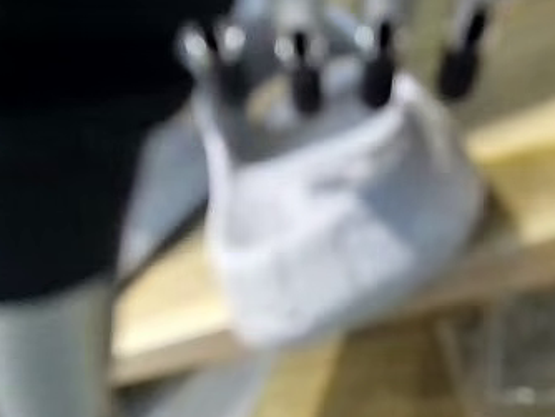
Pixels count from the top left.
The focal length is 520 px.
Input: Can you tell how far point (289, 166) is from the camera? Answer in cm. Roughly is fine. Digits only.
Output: 19
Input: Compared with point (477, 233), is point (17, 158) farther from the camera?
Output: No
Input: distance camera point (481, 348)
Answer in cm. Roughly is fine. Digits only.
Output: 39
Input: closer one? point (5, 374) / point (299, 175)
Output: point (5, 374)
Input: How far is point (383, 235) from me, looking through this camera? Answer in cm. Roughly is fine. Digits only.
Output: 17
